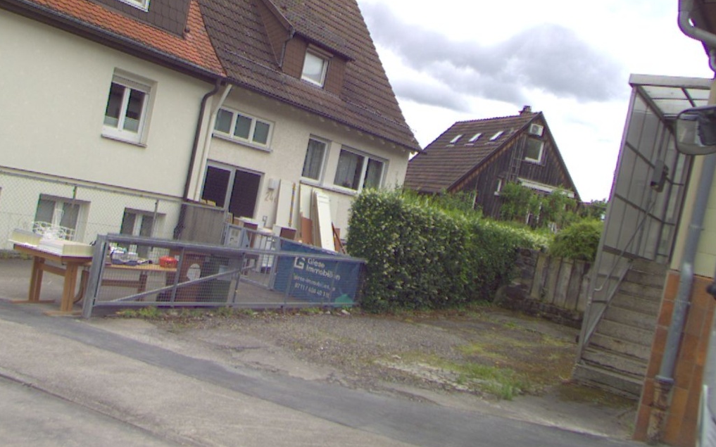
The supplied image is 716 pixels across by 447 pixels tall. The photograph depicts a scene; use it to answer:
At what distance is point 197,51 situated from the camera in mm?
16064

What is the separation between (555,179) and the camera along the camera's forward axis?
130 feet

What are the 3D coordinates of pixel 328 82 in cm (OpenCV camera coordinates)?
(-90, -410, 2085)

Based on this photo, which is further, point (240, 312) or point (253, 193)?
point (253, 193)

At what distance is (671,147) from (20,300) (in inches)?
439

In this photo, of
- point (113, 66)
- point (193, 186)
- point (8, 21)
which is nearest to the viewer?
point (8, 21)

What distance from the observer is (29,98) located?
42.2 ft

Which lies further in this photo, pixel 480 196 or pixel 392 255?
pixel 480 196

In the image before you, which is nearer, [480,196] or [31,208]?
[31,208]

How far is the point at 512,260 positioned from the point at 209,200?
7.66 metres

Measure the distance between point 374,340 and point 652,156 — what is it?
5223mm

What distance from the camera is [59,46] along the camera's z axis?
13223 mm

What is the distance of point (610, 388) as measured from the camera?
9.51m

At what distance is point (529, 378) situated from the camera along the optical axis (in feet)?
31.0

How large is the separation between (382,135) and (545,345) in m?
10.4

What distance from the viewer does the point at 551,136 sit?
3915cm

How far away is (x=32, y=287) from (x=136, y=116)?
10777 millimetres

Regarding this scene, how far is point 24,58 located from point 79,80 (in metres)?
1.27

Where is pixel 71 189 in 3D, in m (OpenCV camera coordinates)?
(-6.04, -0.68, 14.04)

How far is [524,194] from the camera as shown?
37.0 m

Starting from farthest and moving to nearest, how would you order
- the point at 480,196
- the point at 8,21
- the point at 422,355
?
1. the point at 480,196
2. the point at 8,21
3. the point at 422,355

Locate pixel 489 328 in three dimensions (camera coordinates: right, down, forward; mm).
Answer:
(2557, 1996, 14226)

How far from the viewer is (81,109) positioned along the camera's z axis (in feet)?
45.4
